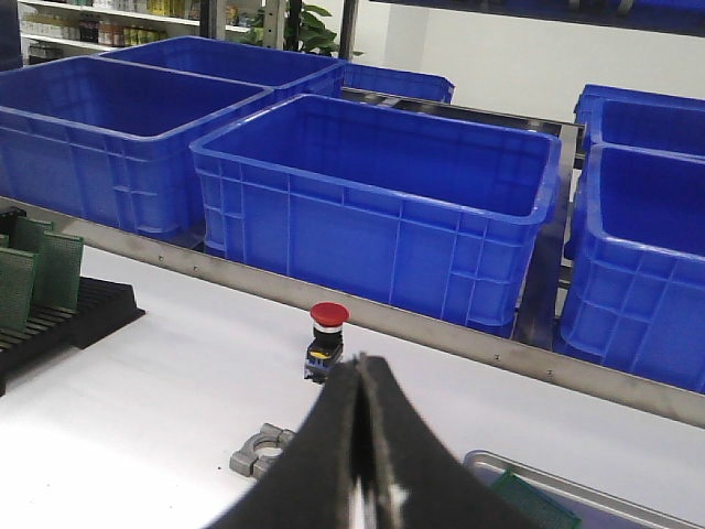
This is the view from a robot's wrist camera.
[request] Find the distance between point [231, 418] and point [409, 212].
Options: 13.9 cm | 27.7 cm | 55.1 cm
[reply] 27.7 cm
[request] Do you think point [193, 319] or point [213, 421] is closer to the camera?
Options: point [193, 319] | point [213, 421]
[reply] point [213, 421]
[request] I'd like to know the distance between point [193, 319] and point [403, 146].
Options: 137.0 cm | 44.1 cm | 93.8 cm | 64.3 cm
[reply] 44.1 cm
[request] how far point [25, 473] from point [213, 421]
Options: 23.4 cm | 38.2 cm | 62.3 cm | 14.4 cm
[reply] 14.4 cm
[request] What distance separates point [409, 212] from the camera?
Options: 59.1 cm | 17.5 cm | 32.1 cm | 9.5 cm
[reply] 59.1 cm
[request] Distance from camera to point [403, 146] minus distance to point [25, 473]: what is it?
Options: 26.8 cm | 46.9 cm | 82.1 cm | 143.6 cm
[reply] 46.9 cm
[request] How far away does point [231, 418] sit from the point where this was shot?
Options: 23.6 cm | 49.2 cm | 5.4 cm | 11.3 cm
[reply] 49.2 cm
